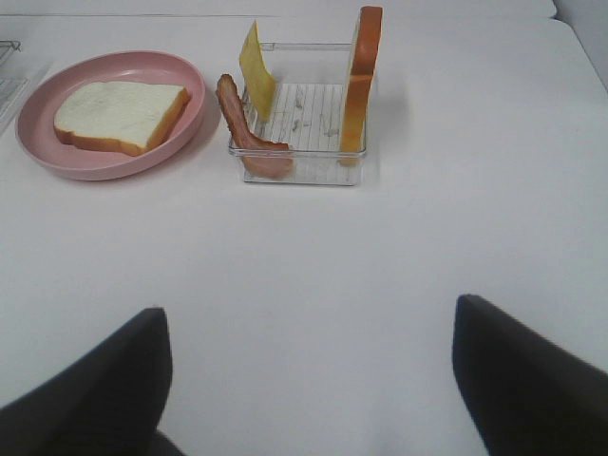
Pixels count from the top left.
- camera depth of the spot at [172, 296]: 40 centimetres.
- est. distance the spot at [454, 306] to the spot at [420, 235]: 7 centimetres.
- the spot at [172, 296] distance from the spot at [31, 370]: 11 centimetres.
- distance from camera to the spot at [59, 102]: 56 centimetres.
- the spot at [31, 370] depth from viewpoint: 37 centimetres.
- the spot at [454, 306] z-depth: 39 centimetres.
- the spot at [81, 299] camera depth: 40 centimetres.
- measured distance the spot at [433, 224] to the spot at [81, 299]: 32 centimetres.
